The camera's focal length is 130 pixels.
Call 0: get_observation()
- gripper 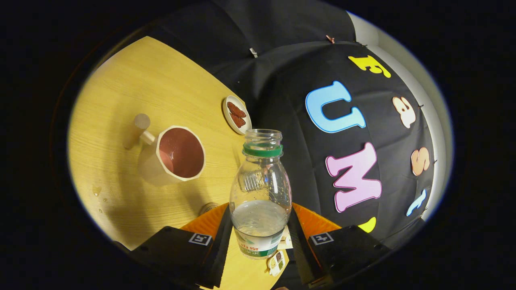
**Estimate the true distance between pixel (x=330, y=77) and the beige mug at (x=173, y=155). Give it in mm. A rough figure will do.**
904 millimetres

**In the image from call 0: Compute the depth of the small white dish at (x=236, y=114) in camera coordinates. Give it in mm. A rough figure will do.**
585 millimetres

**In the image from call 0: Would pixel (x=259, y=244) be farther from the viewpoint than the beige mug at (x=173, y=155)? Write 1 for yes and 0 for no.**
0

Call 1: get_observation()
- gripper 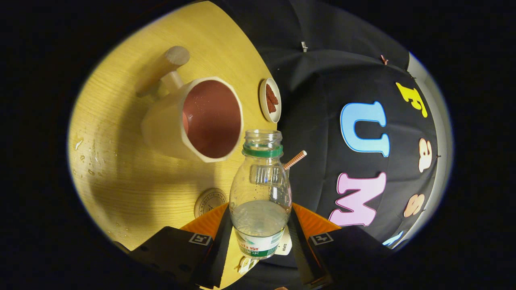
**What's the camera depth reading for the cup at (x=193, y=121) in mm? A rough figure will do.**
158 millimetres

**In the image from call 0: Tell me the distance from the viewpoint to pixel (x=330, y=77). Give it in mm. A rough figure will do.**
624 millimetres

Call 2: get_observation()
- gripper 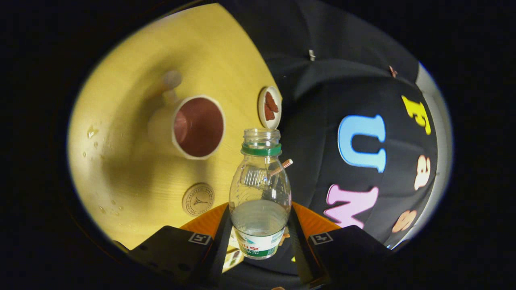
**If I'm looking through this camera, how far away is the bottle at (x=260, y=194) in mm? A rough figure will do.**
95 millimetres

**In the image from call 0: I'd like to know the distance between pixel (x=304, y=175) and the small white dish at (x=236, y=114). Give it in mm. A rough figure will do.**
470 millimetres

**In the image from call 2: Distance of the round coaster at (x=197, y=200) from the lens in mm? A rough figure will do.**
245 millimetres

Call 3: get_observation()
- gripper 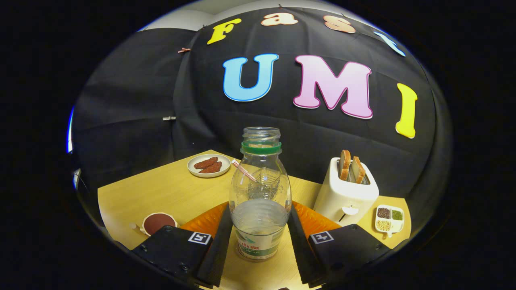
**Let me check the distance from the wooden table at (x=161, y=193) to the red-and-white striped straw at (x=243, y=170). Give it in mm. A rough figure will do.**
467 millimetres

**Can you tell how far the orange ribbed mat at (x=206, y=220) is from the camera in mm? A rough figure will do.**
93 millimetres

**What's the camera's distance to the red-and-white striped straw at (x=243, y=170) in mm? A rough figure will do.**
100 millimetres

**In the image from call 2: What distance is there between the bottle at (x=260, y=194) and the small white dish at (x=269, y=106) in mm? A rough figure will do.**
506 millimetres

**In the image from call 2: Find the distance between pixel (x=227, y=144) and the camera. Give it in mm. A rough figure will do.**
351 millimetres

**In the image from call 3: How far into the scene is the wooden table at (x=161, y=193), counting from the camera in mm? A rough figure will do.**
356 millimetres

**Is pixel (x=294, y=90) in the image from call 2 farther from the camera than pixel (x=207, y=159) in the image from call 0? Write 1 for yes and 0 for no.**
1

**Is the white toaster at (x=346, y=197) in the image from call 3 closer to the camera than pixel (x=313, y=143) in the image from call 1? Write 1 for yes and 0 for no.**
1

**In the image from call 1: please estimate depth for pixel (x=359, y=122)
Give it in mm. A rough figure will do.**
529 millimetres

